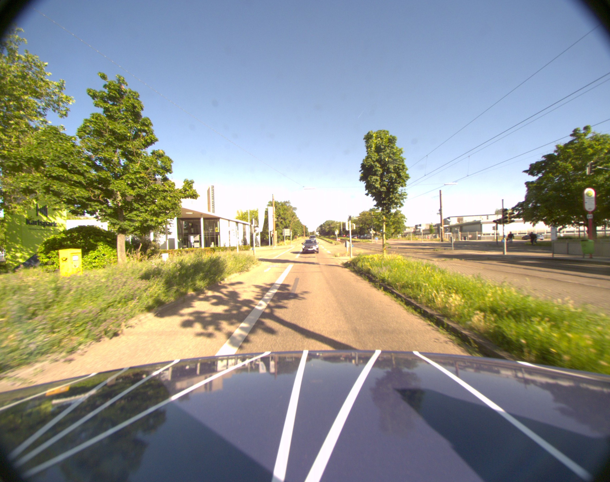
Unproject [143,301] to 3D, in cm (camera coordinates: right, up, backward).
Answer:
(-353, -125, -463)

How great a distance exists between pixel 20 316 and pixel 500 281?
10869 millimetres

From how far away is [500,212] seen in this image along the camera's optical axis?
1554 centimetres

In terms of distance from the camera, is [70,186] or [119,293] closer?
[119,293]

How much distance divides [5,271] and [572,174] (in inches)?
2153

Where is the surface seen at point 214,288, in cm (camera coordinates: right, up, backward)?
(-282, -138, -662)

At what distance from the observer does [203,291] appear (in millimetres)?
6659

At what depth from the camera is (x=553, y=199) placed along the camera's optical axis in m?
22.7

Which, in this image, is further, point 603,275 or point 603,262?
point 603,262

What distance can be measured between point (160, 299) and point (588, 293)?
10236 millimetres

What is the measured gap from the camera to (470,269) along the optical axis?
1000cm

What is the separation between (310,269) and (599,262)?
1416cm

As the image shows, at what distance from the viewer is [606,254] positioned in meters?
10.4

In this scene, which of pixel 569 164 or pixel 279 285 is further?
pixel 569 164

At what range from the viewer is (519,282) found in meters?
6.64

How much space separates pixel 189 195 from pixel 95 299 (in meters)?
12.4

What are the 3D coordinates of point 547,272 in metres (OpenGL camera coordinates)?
(9.66, -1.18, -8.57)

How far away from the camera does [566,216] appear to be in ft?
79.6

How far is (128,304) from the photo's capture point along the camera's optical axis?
3994 mm

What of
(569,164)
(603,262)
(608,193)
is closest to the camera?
(603,262)

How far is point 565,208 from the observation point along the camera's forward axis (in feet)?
77.6

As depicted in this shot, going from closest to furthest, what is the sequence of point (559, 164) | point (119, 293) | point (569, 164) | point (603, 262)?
point (119, 293)
point (603, 262)
point (559, 164)
point (569, 164)

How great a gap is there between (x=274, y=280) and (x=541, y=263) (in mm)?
13832
